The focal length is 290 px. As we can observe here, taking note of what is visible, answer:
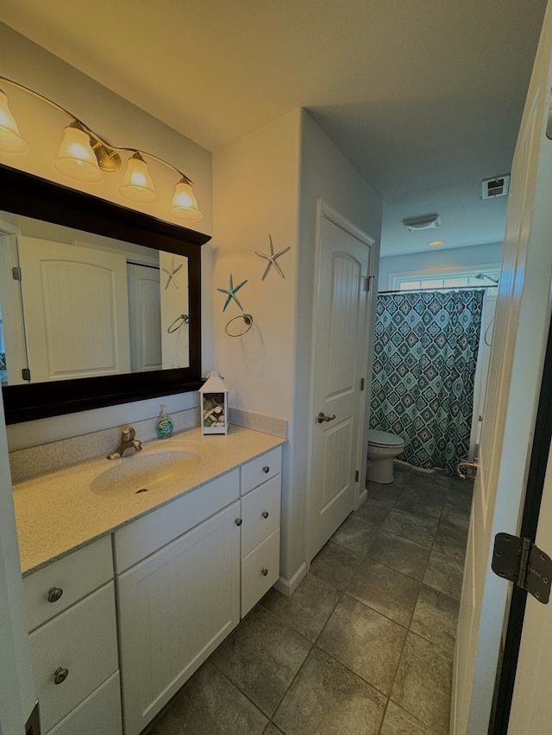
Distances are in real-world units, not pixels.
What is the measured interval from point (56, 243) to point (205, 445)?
1039 mm

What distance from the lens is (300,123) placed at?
1347 millimetres

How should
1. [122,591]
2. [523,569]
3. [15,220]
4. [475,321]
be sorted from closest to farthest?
[523,569]
[122,591]
[15,220]
[475,321]

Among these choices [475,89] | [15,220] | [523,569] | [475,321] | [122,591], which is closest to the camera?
[523,569]

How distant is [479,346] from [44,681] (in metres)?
3.38

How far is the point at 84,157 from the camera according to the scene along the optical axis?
1104 millimetres

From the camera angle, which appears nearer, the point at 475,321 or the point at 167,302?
the point at 167,302

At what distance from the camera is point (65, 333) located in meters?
1.18

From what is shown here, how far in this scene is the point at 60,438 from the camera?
3.86 feet

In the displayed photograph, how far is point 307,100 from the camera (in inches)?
51.4

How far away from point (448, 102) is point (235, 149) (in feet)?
3.40

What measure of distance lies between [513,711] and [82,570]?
978 mm

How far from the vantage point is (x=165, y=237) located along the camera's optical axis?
4.86 feet

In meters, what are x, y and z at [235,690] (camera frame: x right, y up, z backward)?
(-0.16, -1.27, -1.15)

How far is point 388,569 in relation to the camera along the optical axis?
1.77 metres

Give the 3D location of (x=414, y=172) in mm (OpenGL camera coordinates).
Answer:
(887, 1249, -1878)

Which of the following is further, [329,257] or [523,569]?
[329,257]

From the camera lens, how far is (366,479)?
283 centimetres

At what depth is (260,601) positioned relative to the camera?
155 centimetres

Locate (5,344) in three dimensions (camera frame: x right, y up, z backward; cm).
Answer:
(-94, 8, -102)

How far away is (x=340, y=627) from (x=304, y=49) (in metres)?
2.45

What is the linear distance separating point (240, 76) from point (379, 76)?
0.56 meters

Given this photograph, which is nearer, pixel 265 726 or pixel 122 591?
pixel 122 591
